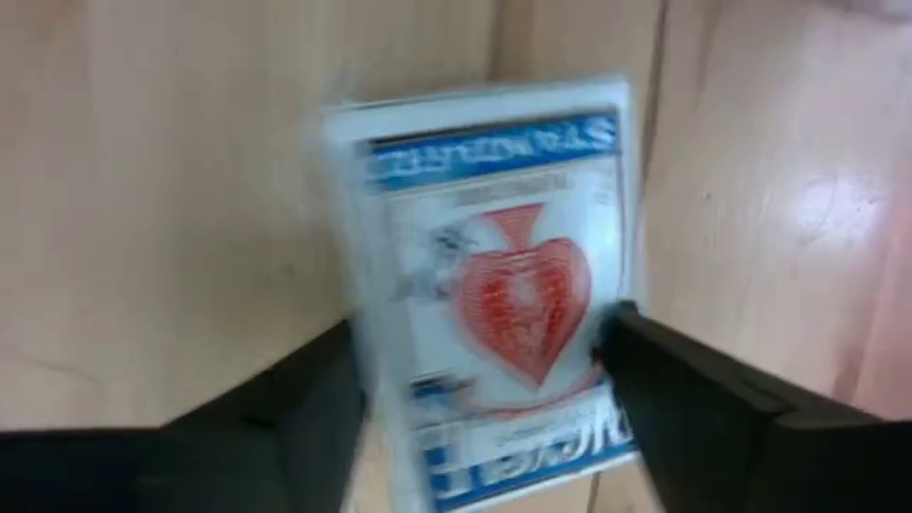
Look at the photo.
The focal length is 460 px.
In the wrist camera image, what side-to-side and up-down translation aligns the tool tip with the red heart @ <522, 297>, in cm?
Adjust 0.4 cm to the right and 1.3 cm up.
